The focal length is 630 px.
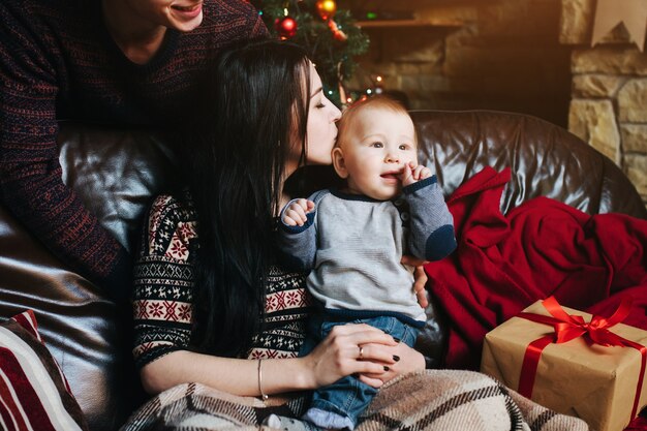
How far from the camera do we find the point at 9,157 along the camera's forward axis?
48.8 inches

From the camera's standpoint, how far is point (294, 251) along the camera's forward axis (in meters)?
1.35

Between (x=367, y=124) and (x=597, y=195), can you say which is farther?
(x=597, y=195)

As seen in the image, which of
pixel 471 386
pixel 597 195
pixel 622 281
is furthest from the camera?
pixel 597 195

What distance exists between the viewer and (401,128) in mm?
1367

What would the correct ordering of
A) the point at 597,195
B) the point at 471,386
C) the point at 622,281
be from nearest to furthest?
1. the point at 471,386
2. the point at 622,281
3. the point at 597,195

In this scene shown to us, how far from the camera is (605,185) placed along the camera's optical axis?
6.25 ft

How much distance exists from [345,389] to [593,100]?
226 cm

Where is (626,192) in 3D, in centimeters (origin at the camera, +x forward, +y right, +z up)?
(192, 93, 7)

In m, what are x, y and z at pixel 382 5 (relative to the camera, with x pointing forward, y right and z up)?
(4.16, 0.39, 1.39)

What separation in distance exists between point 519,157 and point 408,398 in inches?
37.5

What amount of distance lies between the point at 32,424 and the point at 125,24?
807mm

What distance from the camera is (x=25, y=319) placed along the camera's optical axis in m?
1.24

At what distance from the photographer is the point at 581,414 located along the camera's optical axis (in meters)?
1.29

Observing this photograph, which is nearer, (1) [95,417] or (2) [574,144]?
(1) [95,417]

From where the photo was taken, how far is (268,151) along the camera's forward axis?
135 centimetres

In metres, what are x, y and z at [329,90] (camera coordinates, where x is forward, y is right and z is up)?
(2.62, 0.02, 0.52)

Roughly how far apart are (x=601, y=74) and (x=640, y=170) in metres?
0.49

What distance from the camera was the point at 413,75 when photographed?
4.28 meters

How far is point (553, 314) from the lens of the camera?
1.40 meters

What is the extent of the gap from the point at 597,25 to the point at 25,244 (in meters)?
2.50

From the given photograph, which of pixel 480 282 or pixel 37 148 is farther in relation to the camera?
pixel 480 282

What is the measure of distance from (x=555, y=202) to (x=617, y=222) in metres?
0.17
